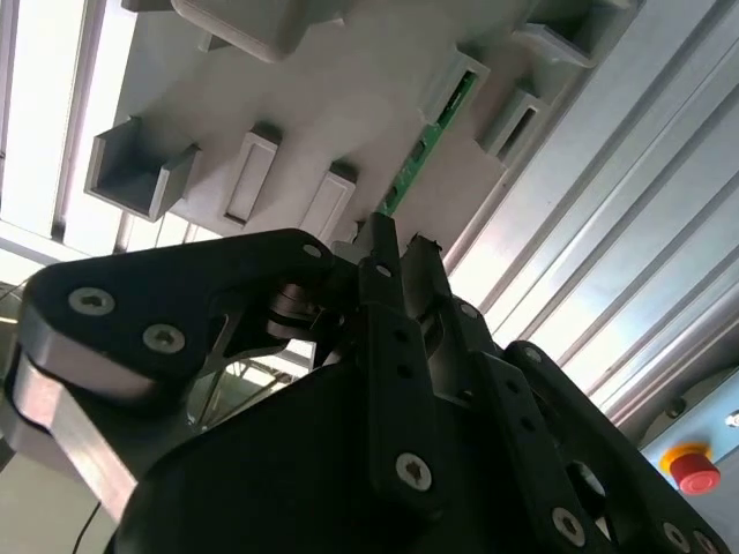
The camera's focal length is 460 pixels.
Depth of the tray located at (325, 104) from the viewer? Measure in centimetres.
approximately 24.4cm

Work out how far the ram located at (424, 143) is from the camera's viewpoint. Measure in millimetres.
approximately 242mm

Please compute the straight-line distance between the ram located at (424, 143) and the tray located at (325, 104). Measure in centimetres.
approximately 5.7cm

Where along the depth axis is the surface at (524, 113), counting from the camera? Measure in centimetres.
approximately 22.9cm

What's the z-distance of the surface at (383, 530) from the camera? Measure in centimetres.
approximately 6.2cm

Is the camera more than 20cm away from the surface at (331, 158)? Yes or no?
yes

